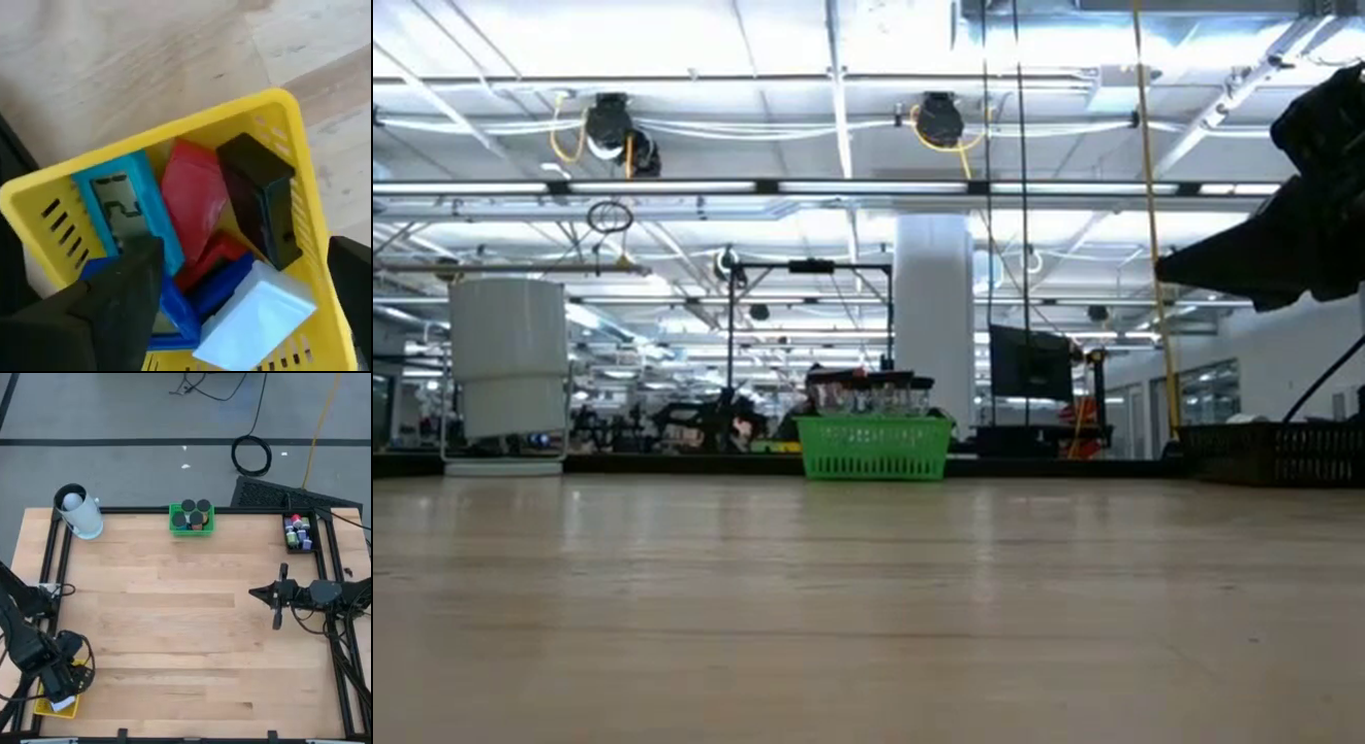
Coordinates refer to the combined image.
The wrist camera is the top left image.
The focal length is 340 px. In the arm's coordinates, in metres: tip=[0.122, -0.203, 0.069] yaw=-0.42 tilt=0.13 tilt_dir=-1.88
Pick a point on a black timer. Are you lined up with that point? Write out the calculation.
Black timer: pixel (258, 196)
Where the gripper would land: (236, 193)
Gap right in the picture ≈ 0.007 m
Gap up in the picture ≈ 0.005 m
Picture right, in the arm's axes = (cos(yaw), sin(yaw)) = (cos(-0.42), sin(-0.42)) = (0.913, -0.408)
Picture up, in the arm's axes = (-sin(yaw), cos(yaw)) = (0.408, 0.913)
Move = gap right × picture right + gap up × picture up = 0.007 × (0.913, -0.408) + 0.005 × (0.408, 0.913) = (0.008, 0.002) m
Goal = tip + move = (0.122, -0.203) + (0.008, 0.002) = (0.130, -0.201) m
Length of the move = √(0.008² + 0.002²) = 0.008 m
Lined up (within 0.02 m)? 0.008 < 0.02, so yes
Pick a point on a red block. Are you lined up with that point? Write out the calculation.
Red block: pixel (191, 201)
Where the gripper would land: (236, 193)
Gap right in the picture ≈ -0.020 m
Gap up in the picture ≈ -0.011 m
Picture right, in the arm's axes = (cos(yaw), sin(yaw)) = (cos(-0.42), sin(-0.42)) = (0.913, -0.408)
Picture up, in the arm's axes = (-sin(yaw), cos(yaw)) = (0.408, 0.913)
Move = gap right × picture right + gap up × picture up = -0.020 × (0.913, -0.408) + (-0.011) × (0.408, 0.913) = (-0.023, -0.002) m
Goal = tip + move = (0.122, -0.203) + (-0.023, -0.002) = (0.099, -0.205) m
Length of the move = √((-0.023)² + (-0.002)²) = 0.023 m
Lined up (within 0.02 m)? 0.023 ≥ 0.02, so no
